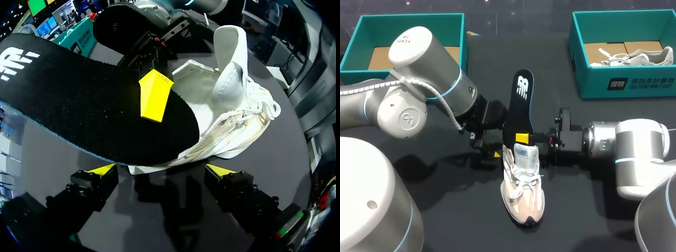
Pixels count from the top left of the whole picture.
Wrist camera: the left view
does the camera sit more than 40 cm from the spot at <176, 181> No
does the camera sit more than 28 cm from the spot at <269, 109> No
does the camera sit more than 4.2 cm from the insole at <85, 109> Yes
does the camera sit more than 10 cm from the spot at <211, 157> Yes
